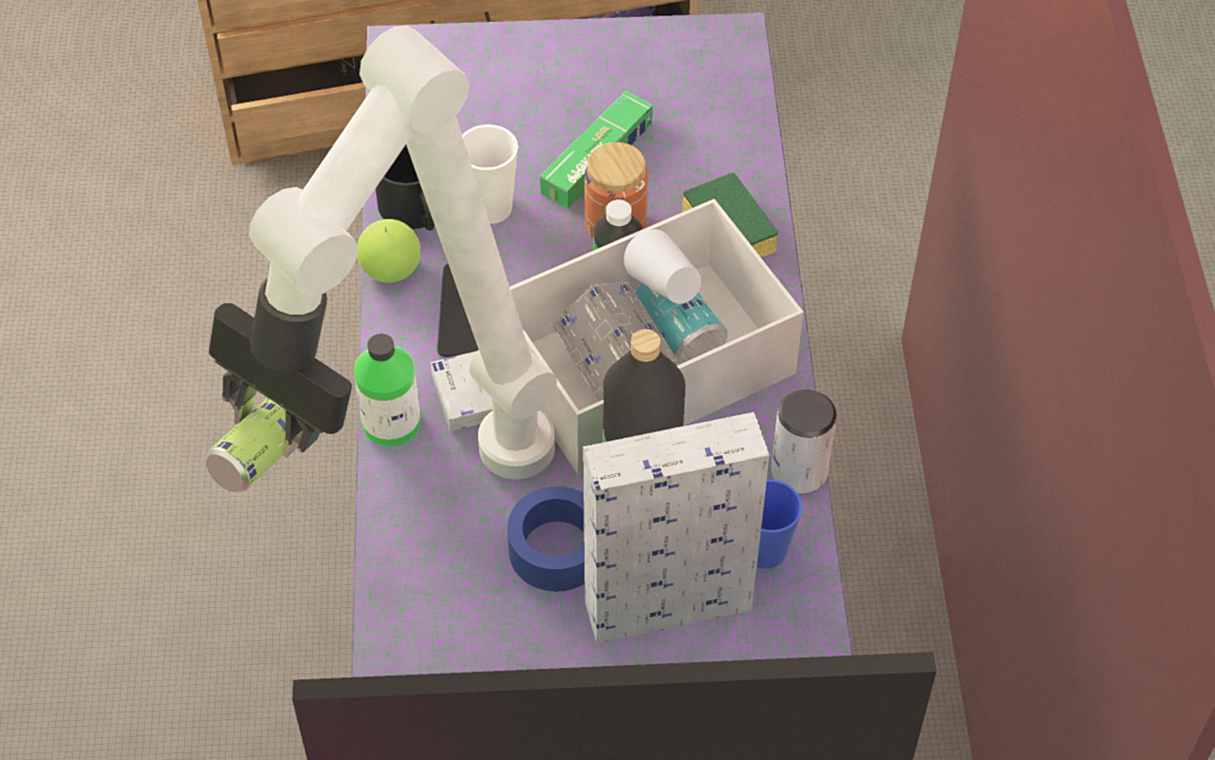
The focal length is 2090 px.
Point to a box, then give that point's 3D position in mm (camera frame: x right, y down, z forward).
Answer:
(604,330), at (-4, -58, 2428)

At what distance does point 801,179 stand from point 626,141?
3.523 ft

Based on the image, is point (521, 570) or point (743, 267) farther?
point (743, 267)

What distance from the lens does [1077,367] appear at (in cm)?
237.9

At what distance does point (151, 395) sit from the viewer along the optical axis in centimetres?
345.6

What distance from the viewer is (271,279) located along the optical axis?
1904mm

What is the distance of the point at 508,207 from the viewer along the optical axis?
104.49 inches

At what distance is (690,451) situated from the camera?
2082mm

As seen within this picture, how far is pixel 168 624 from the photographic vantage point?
10.494 feet

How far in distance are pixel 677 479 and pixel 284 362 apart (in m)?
0.41

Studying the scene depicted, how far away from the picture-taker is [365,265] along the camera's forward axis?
2566 mm

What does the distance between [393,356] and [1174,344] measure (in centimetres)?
86.5

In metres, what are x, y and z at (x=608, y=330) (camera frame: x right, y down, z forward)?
(0.002, -0.058, 2.424)

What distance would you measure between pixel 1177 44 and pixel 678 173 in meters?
1.62

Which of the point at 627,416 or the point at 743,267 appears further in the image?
the point at 743,267

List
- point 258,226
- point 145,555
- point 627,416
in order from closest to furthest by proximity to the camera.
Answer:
1. point 258,226
2. point 627,416
3. point 145,555

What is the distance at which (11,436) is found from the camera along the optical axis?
3407 millimetres

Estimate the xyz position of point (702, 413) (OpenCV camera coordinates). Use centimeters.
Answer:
(11.3, 4.0, 247.9)
